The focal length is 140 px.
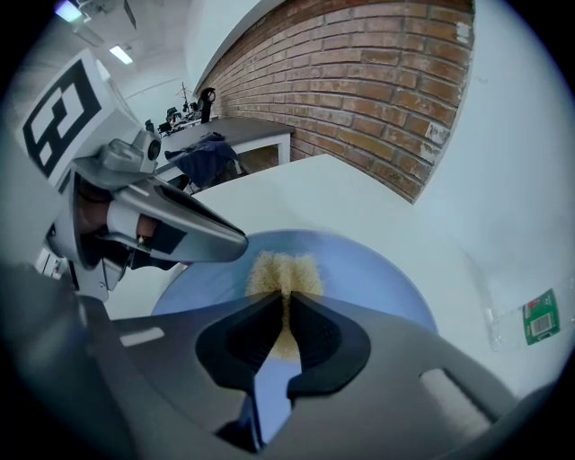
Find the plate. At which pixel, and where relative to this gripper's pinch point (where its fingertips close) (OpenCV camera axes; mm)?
[368, 269], offset (85, -9, 10)

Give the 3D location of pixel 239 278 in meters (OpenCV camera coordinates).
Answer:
(-0.049, 0.055, 0.127)

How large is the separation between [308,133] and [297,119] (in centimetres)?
10.4

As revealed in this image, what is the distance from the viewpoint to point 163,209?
0.190 ft

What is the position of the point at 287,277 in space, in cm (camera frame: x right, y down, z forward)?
(0.0, 4.8, 11.6)

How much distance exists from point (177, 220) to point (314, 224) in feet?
0.518

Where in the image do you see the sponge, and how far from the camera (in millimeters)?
(286, 275), 117 millimeters

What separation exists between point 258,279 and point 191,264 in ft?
0.209

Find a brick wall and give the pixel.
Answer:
[359,81]

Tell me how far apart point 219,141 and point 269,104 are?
1.554 ft

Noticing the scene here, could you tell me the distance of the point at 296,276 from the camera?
117 millimetres

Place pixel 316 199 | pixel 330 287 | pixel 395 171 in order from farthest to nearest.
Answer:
pixel 395 171 → pixel 316 199 → pixel 330 287

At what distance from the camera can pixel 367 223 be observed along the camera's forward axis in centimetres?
18.7

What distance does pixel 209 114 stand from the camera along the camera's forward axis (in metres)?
1.253

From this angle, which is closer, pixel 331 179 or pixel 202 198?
pixel 202 198

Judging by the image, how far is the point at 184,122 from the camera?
1701 mm

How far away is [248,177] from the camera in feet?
0.867

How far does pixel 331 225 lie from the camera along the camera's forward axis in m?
0.184

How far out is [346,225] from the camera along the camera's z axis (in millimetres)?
184

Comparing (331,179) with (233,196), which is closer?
(233,196)
